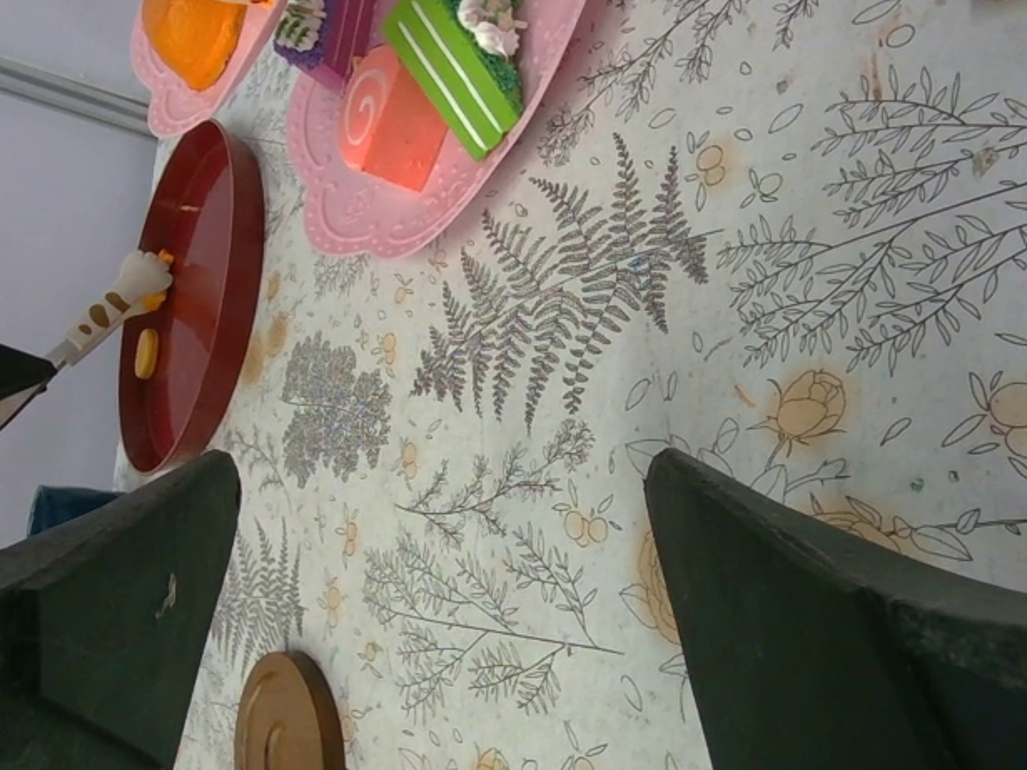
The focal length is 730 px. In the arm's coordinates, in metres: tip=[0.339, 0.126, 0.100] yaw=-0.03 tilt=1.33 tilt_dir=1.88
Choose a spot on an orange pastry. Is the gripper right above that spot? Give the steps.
Orange pastry: at (191, 22)
Spot straight below the gripper: (717, 495)
Error right in the picture ≈ -0.128 m
Error up in the picture ≈ 0.190 m
Picture right, in the arm's axes = (cos(yaw), sin(yaw)) = (cos(-0.03), sin(-0.03)) = (1.000, -0.030)
Picture up, in the arm's axes = (-sin(yaw), cos(yaw)) = (0.030, 1.000)
Move = error right · picture right + error up · picture up = -0.128 · (1.000, -0.030) + 0.190 · (0.030, 1.000) = (-0.122, 0.194) m
Target = tip + move = (0.339, 0.126) + (-0.122, 0.194) = (0.217, 0.320) m
Distance to move = √((-0.122)² + 0.194²) = 0.229 m
Lined up (within 0.02 m)? 0.229 ≥ 0.02, so no
